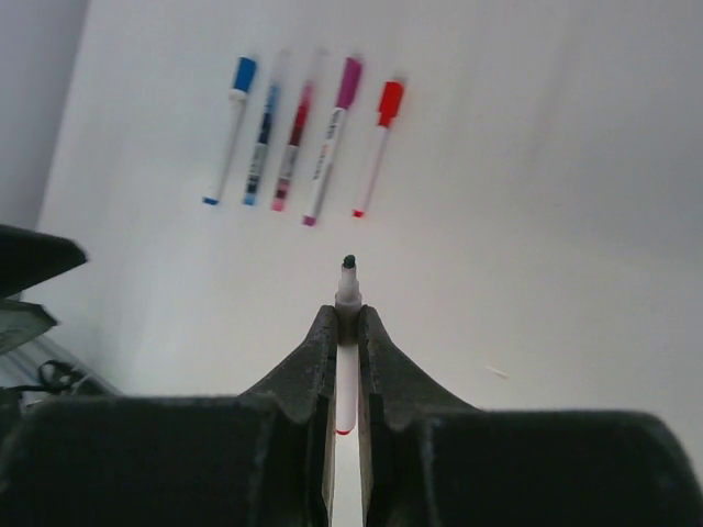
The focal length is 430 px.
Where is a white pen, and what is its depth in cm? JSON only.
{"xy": [347, 299], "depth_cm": 13.9}
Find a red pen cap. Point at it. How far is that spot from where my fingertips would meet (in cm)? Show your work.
Where the fingertips would meet: pixel (349, 311), depth ≈ 14.9 cm
Red pen cap: pixel (391, 98), depth ≈ 32.8 cm
Ahead = object depth - fingertip depth = 32.8 - 14.9 = 17.9 cm
Right of the fingertips ≈ 3.0 cm
Down from the fingertips ≈ -14.3 cm
Distance = sqrt(ahead^2 + right^2 + down^2) = sqrt(17.9^2 + 3.0^2 + (-14.3)^2) = 23.1 cm
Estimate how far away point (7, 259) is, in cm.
20.6
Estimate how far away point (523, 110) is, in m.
0.285
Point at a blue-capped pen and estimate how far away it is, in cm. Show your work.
Pixel: (281, 63)
Edge pixels: (248, 205), (283, 51)
Size in pixels = sqrt((283 - 248)^2 + (205 - 51)^2) = 158 px
Actual size ≈ 14.8 cm
Distance = focal length * actual size / size in pixels = 430 * 14.8 / 158 = 40.3 cm
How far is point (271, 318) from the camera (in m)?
0.378
